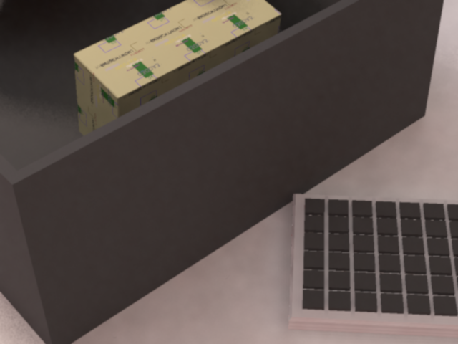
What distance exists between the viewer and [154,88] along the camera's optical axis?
755mm

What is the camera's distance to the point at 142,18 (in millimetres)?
971

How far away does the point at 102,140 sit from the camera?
58.5cm

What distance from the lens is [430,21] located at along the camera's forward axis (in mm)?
773

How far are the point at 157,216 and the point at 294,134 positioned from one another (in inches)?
5.26

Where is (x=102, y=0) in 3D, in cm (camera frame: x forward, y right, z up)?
(99.7, -13.5, 18.3)

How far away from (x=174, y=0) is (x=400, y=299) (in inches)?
17.97

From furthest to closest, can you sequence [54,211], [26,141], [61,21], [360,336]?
[61,21] → [26,141] → [360,336] → [54,211]

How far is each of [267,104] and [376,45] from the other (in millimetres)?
117

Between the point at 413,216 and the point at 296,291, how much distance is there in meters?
0.121

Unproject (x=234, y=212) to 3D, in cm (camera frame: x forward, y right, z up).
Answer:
(72.9, 0.4, -3.2)

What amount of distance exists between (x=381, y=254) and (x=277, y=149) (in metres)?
0.113

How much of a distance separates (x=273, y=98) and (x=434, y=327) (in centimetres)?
20.1

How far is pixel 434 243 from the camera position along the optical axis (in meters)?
0.718

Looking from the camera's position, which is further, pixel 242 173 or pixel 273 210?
pixel 273 210

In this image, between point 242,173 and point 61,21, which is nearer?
point 242,173

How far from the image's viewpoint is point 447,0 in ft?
3.250

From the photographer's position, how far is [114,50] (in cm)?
76.5

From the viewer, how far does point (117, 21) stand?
96.9cm

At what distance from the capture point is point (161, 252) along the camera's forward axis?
692 millimetres

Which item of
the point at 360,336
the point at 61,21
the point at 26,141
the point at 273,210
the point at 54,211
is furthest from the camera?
the point at 61,21

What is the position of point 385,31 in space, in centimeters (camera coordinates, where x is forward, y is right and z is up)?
(73.5, 12.3, 11.0)

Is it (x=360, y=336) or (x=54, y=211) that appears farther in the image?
(x=360, y=336)
